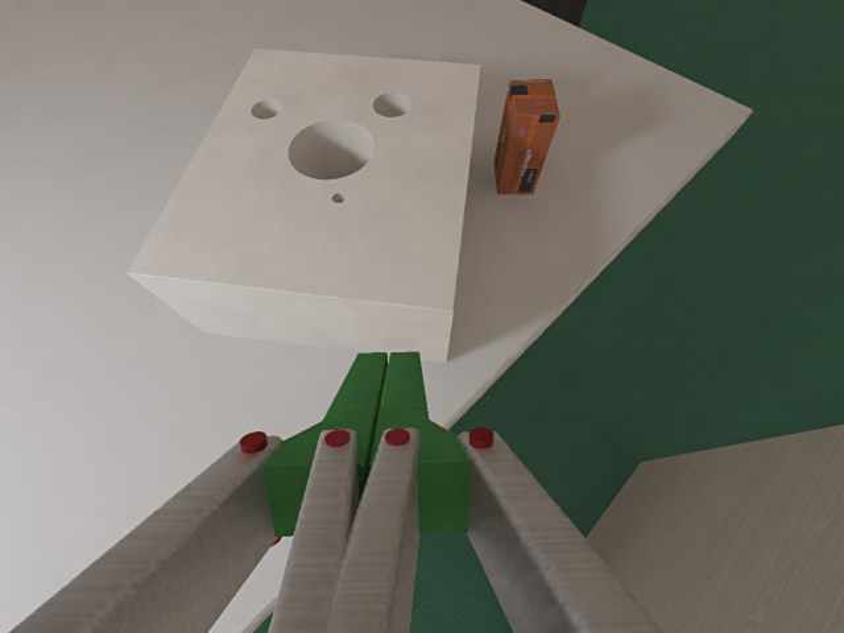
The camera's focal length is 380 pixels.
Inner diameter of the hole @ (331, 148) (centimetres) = 5
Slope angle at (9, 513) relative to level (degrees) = 0
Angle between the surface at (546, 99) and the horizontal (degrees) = 0
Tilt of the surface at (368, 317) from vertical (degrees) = 0
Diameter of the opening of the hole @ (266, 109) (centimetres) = 2
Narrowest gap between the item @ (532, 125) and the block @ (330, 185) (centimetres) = 2
